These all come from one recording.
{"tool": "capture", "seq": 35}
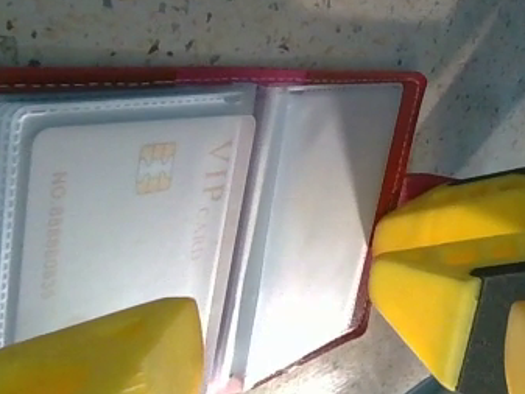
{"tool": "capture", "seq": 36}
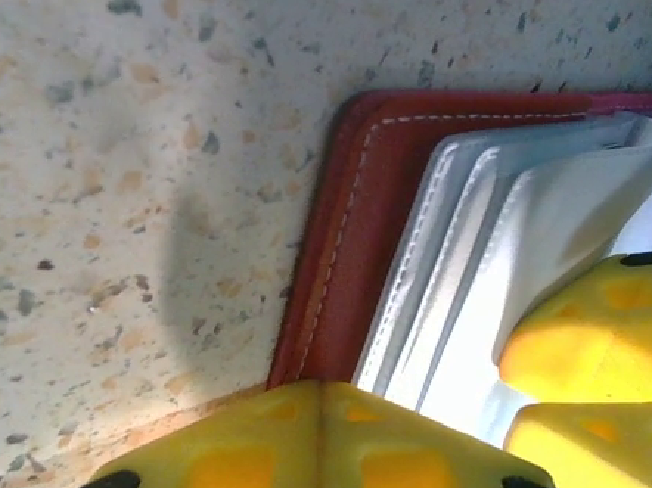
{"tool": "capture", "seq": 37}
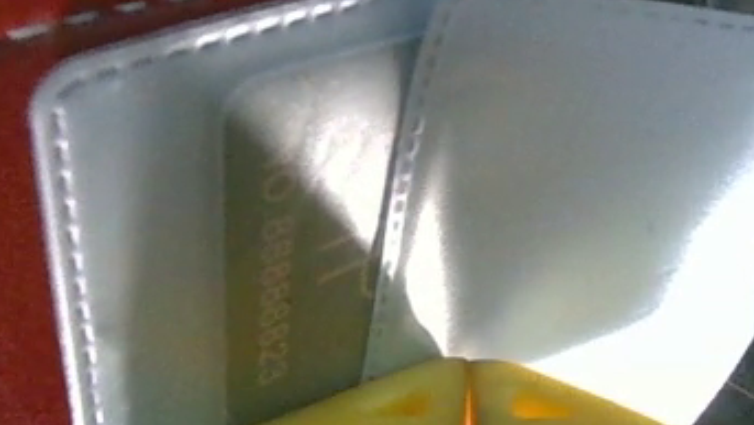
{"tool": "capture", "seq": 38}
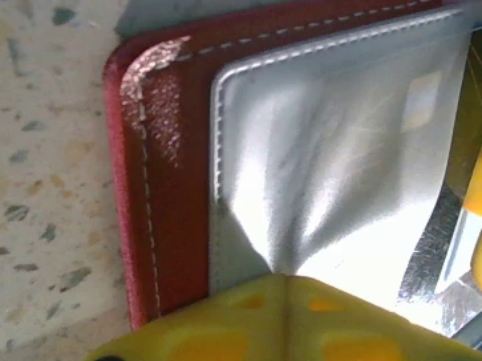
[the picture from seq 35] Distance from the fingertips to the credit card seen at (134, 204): 5.9 cm.
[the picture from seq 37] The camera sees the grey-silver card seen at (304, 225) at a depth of 6.8 cm.
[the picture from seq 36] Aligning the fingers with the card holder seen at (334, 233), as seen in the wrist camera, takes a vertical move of 3.4 cm up.
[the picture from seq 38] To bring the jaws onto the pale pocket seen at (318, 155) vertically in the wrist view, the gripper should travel 2.9 cm up.
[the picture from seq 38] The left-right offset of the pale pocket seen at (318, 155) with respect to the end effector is 0.5 cm right.
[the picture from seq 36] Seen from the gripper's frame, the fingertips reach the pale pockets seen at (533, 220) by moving 3.9 cm right, 2.3 cm up and 2.5 cm forward.
